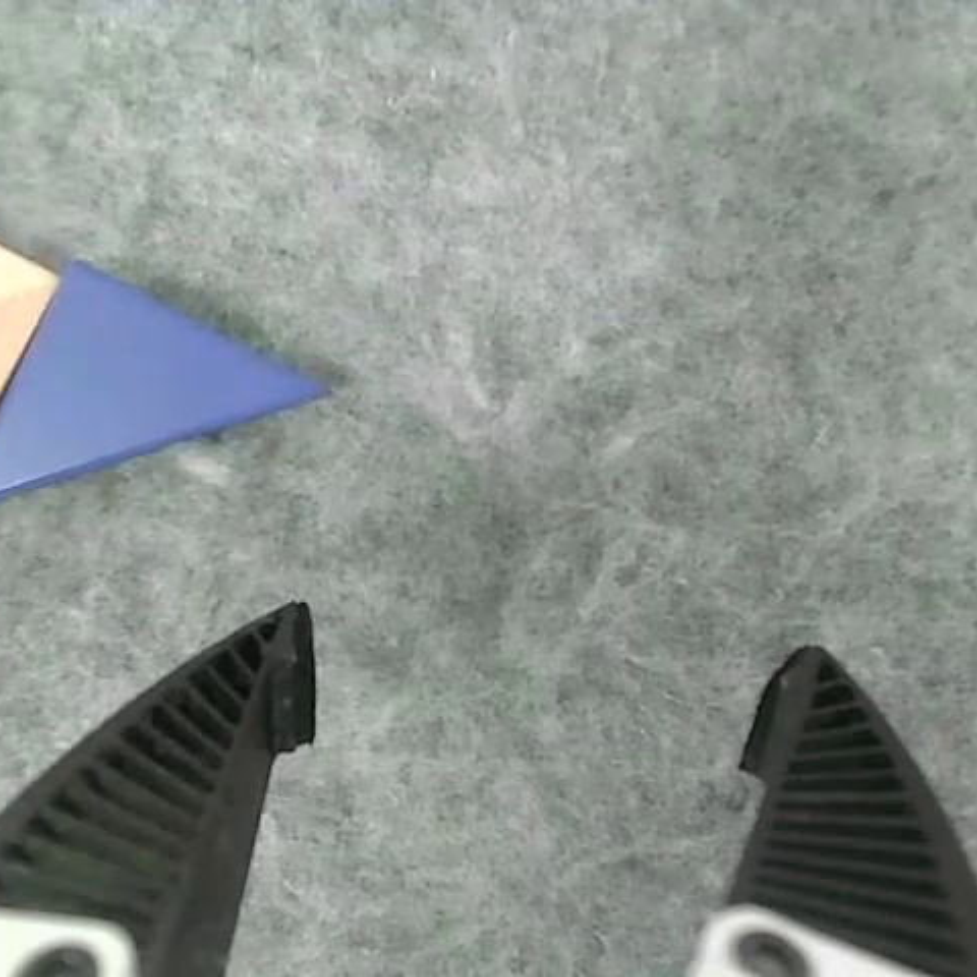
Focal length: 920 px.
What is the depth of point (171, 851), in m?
0.087
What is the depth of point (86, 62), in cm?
17.5
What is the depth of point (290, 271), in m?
0.174
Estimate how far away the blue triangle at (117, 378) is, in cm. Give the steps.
Actual size ≈ 3.5 cm
Endpoints: (80, 262), (142, 454)
Size in pixels = √((142 - 80)² + (454 - 262)²) = 202 px
Depth = focal length × actual size / size in pixels = 920 × 3.5 / 202 = 15.9 cm
